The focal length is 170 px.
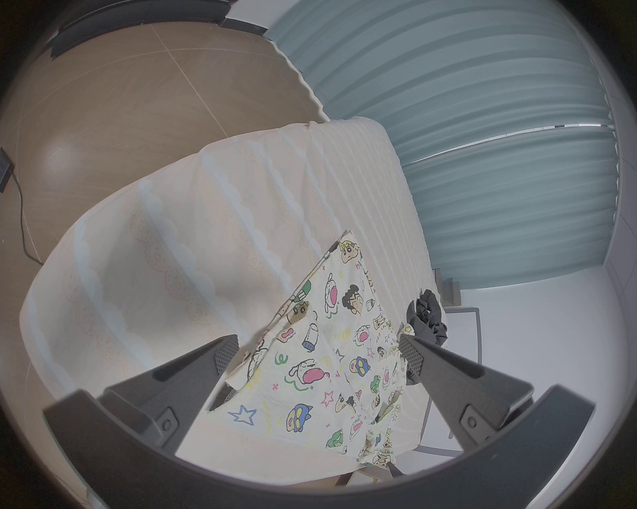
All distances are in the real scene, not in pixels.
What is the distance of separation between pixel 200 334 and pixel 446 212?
1.76 m

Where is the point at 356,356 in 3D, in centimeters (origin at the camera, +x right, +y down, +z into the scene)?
(7.2, 19.1, 29.1)

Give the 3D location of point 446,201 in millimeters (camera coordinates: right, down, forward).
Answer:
(1104, -459, 1231)

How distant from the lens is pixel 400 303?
1.757 ft

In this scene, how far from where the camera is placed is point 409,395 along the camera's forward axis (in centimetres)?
57.1

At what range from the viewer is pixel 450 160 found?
101.3cm

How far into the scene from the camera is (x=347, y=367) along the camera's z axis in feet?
0.86

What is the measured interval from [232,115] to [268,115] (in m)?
0.26

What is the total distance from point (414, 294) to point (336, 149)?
67.3cm

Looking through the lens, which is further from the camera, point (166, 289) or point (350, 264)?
point (350, 264)

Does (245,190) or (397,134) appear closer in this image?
(245,190)

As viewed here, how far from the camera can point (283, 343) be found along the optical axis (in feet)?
0.56

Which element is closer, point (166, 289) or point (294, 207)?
point (166, 289)

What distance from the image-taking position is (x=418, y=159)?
113.9 centimetres

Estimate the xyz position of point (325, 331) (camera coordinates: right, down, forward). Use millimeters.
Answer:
(12, 110, 233)

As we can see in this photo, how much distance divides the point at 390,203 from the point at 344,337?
0.54 metres

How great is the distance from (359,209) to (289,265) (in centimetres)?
25.4

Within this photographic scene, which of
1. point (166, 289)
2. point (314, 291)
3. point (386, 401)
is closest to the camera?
point (166, 289)

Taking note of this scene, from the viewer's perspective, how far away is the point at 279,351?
16.4 centimetres

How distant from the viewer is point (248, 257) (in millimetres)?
174

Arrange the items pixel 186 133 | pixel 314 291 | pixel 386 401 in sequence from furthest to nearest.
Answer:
pixel 186 133, pixel 386 401, pixel 314 291

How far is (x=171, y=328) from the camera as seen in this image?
10.6 centimetres

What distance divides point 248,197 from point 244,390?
19.5 centimetres
